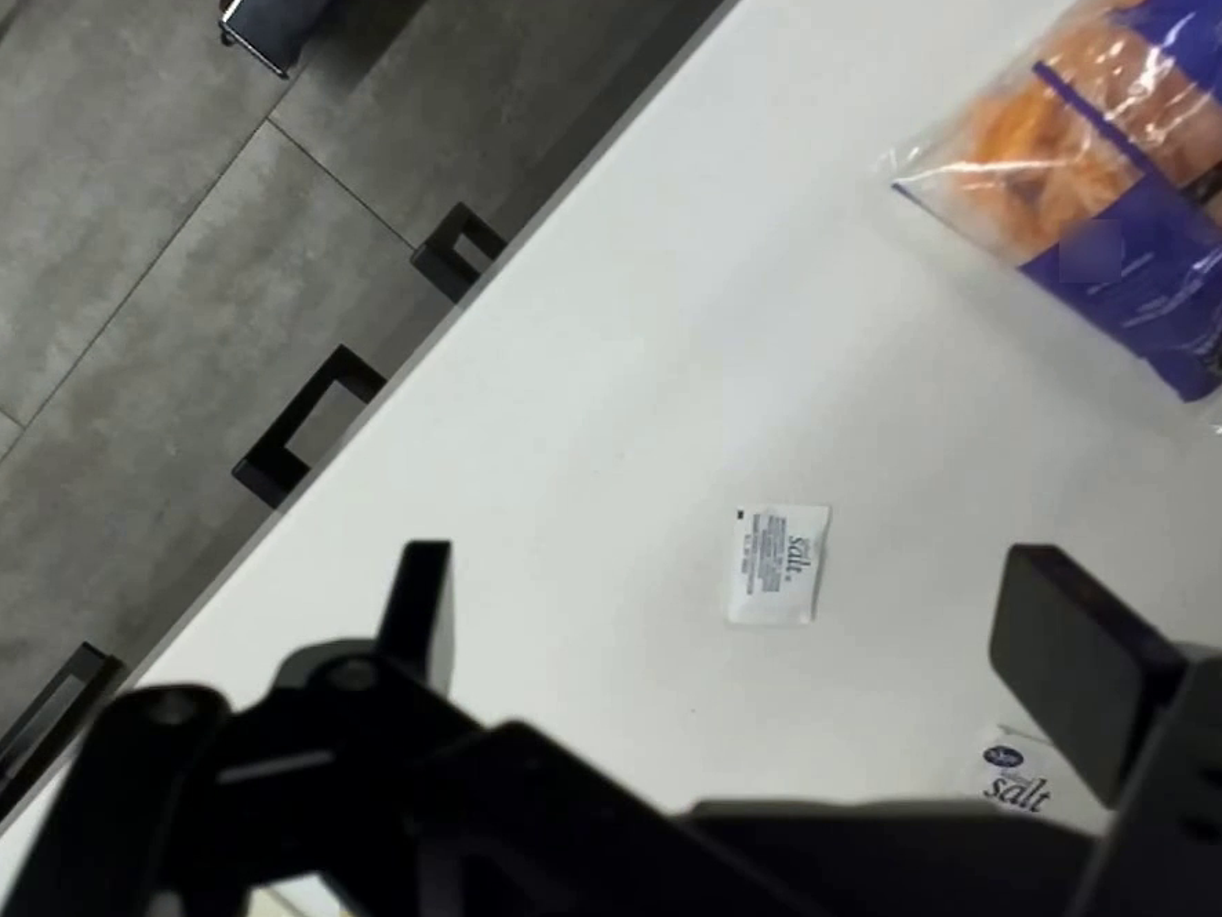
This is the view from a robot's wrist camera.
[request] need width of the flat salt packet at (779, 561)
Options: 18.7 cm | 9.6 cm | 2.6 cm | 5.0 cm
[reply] 2.6 cm
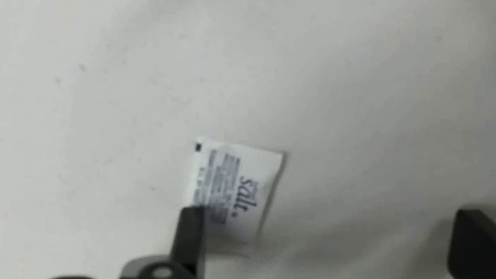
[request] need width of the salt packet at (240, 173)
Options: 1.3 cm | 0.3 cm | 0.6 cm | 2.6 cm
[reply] 2.6 cm
